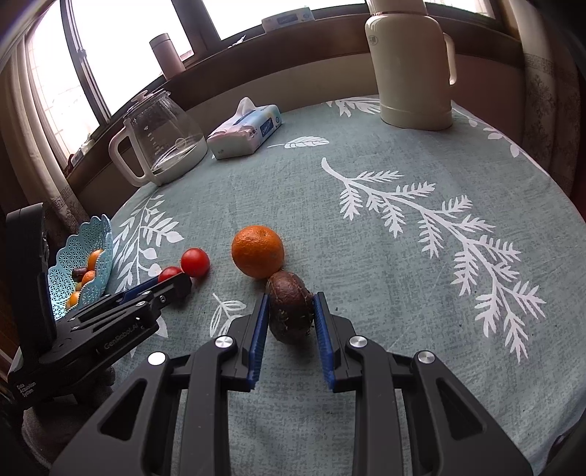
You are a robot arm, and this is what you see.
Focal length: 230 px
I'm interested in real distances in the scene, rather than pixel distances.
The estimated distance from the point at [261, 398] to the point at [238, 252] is 101 millimetres.
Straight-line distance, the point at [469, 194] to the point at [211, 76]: 623 millimetres.
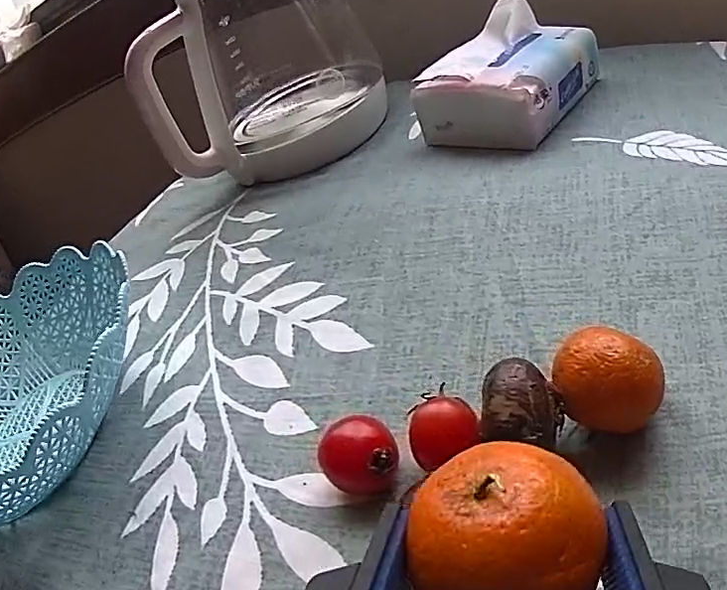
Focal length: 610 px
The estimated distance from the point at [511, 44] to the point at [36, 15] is 861 millimetres.
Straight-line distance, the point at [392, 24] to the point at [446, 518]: 617 millimetres.
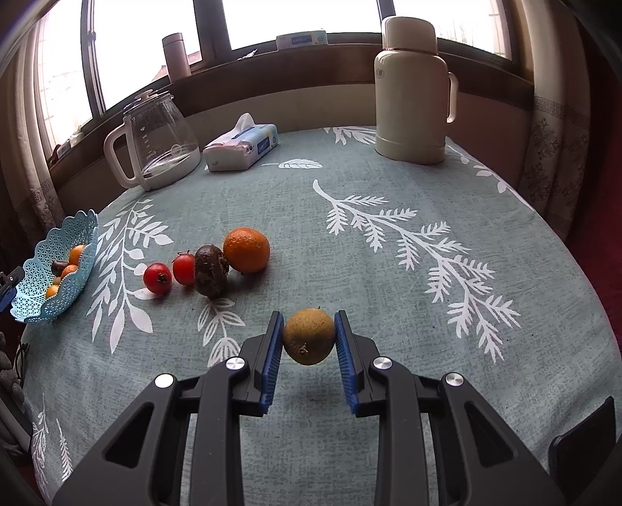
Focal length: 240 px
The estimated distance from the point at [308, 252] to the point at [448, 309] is 124 millimetres.
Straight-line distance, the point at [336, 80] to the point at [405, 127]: 311 millimetres.
